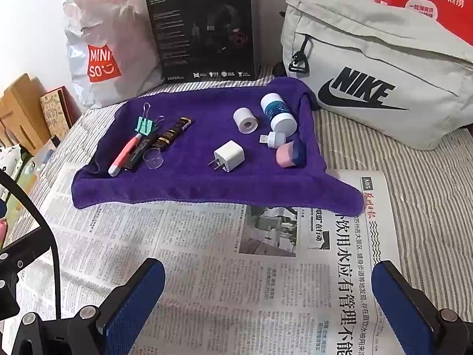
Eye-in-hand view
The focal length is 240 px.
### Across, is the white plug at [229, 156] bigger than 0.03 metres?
yes

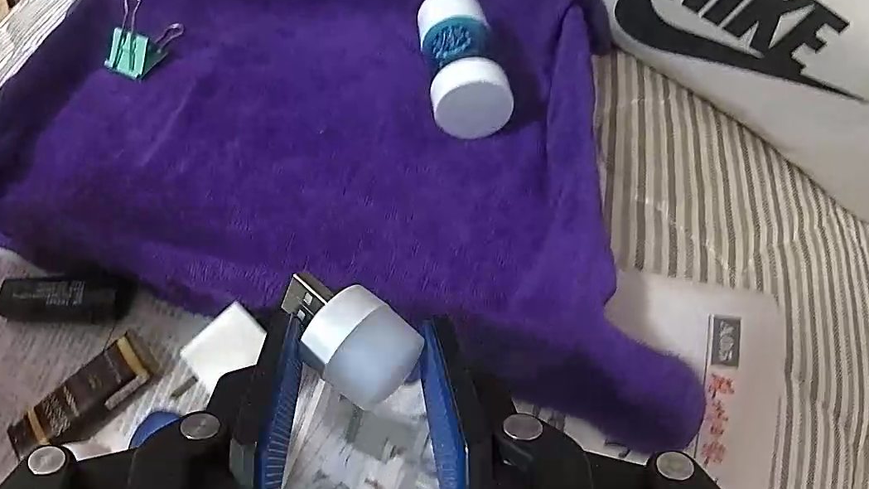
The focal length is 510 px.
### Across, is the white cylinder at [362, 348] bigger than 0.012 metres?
yes

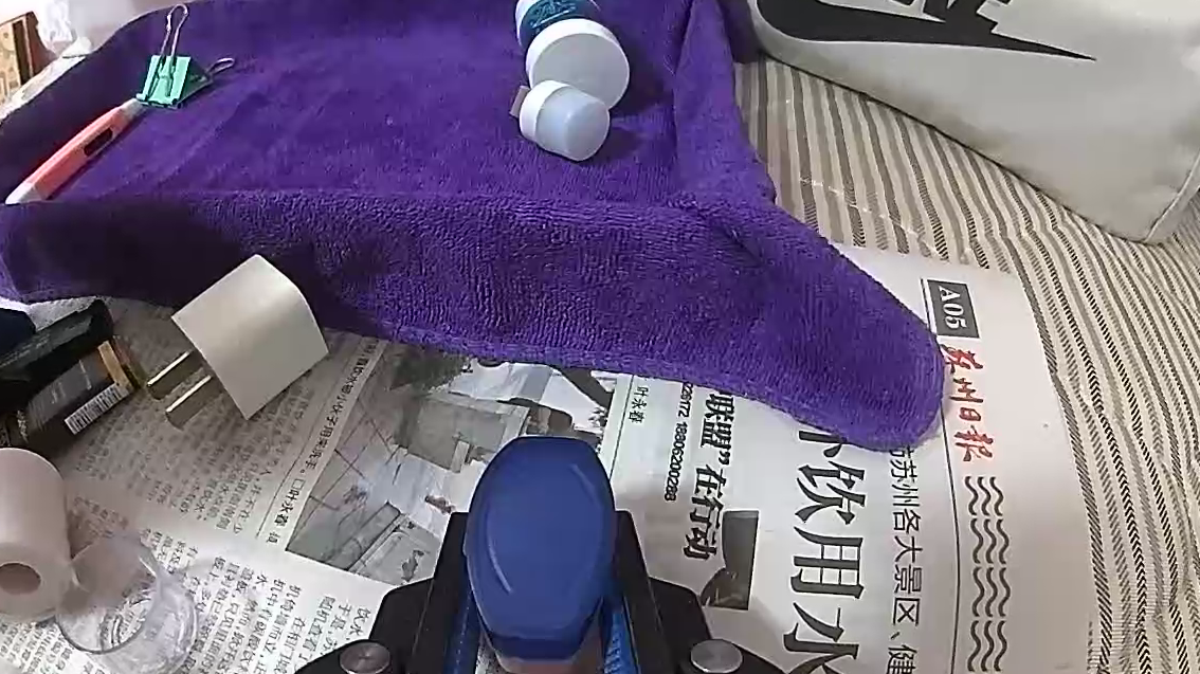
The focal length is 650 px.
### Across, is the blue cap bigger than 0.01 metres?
yes

